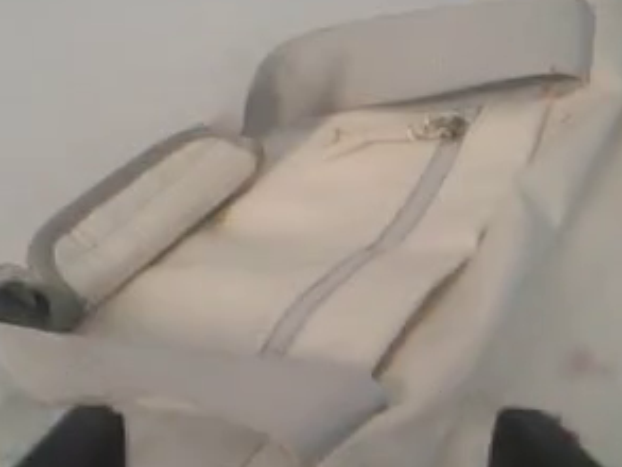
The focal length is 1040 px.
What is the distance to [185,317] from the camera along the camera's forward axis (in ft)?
1.24

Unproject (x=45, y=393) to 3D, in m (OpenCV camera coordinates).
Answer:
(-0.083, 0.050, 0.329)

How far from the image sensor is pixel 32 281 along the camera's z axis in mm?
366

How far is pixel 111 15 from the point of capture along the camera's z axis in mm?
513

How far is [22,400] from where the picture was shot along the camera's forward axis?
0.34 metres

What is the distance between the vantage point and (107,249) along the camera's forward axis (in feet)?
1.27

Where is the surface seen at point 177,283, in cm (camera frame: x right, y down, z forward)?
(-5.0, 1.9, 39.0)

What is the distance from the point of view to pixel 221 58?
51.7cm

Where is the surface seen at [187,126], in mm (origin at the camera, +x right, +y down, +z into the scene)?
(-57, -50, 482)

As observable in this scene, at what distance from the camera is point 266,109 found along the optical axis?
48.1 cm

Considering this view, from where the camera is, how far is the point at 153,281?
1.288ft

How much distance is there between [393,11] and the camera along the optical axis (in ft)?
1.92
